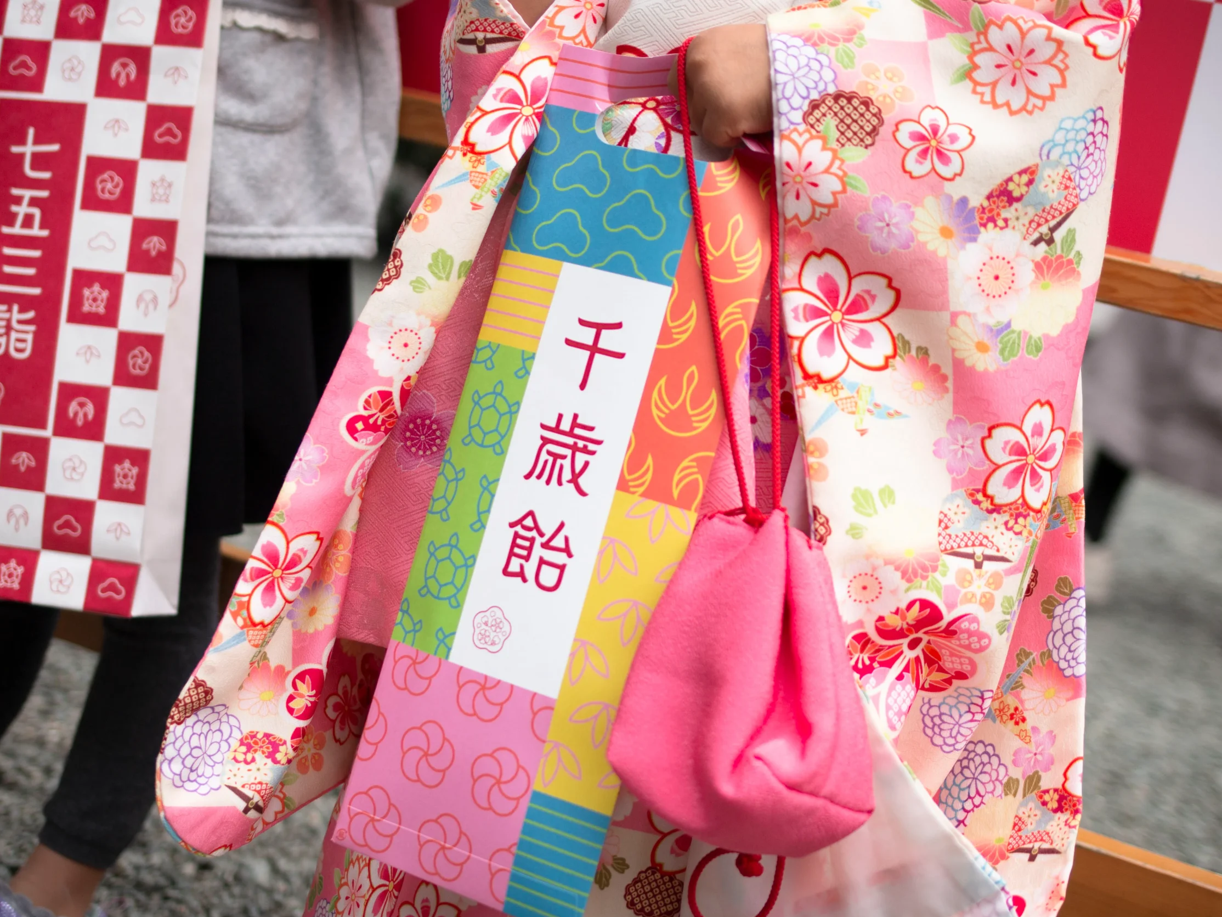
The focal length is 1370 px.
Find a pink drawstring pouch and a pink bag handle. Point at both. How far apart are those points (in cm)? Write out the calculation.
Pink drawstring pouch: pixel (748, 674), depth ≈ 64.6 cm
Pink bag handle: pixel (714, 323), depth ≈ 71.0 cm
Gap in the image plane ≈ 17.3 cm
Depth gap = 71.0 − 64.6 = 6.4 cm
Distance = √(gap in the image plane² + depth gap²) = √(17.3² + 6.4²) = 18.4 cm
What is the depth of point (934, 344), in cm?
72.3
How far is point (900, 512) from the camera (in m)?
0.713
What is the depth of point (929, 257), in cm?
71.2
